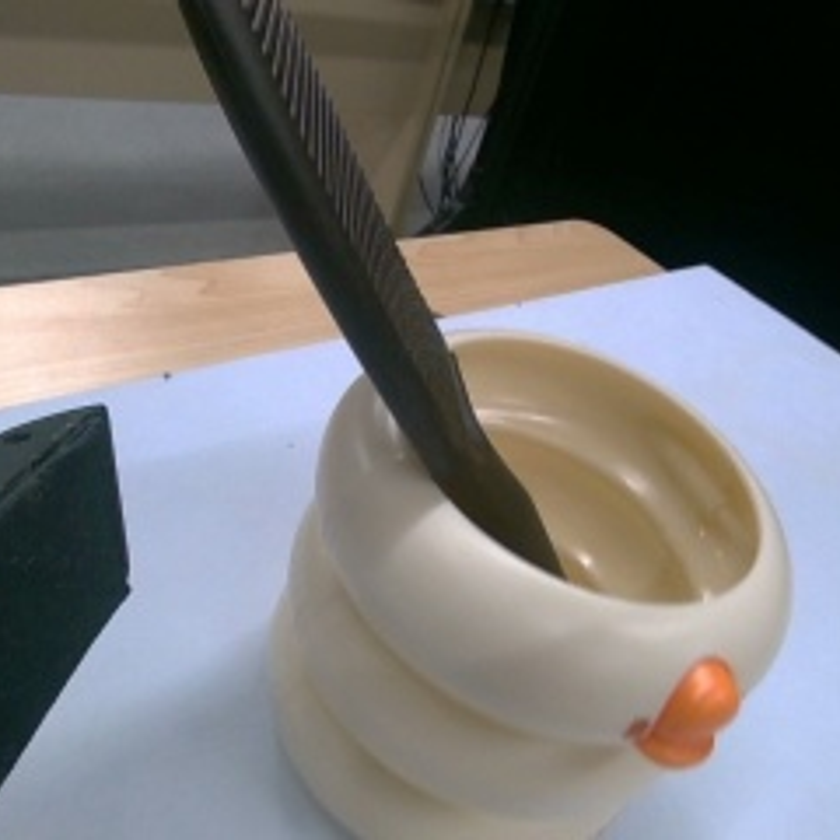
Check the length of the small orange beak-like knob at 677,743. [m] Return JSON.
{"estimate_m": 0.020}
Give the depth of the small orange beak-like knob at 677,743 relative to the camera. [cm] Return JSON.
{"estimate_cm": 13.0}
